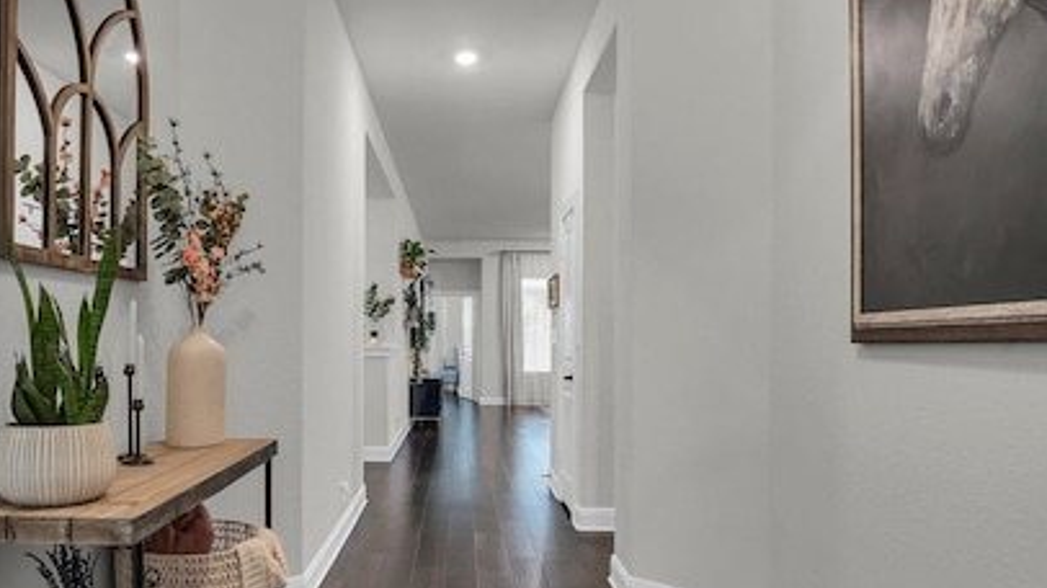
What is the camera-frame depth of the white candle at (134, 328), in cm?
237.5
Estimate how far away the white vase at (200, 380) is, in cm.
237.3
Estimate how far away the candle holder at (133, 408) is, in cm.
210.5
